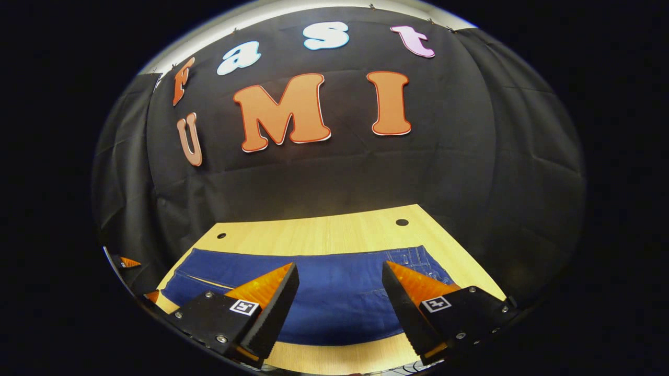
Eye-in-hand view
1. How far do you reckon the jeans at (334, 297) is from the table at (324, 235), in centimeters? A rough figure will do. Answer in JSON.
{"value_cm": 30}
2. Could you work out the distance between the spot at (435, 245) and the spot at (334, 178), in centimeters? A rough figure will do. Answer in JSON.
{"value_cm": 46}
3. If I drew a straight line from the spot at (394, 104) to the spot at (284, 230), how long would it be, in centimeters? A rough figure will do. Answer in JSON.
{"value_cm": 72}
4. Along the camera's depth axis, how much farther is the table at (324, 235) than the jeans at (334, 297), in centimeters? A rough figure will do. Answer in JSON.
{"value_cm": 28}
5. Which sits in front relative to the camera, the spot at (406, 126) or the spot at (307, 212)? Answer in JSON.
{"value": "spot at (406, 126)"}
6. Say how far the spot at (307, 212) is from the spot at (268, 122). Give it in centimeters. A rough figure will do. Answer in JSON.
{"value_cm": 45}
